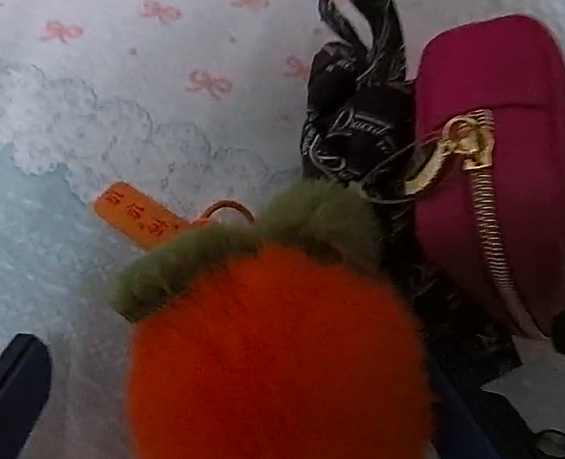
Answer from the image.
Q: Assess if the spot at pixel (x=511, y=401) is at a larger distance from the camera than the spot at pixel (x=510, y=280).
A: Yep.
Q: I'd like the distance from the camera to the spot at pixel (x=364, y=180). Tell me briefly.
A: Estimated at 130mm.
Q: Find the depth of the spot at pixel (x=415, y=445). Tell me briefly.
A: About 96mm.
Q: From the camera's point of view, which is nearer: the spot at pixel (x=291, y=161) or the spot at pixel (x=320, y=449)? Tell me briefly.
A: The spot at pixel (x=320, y=449), by the look of it.
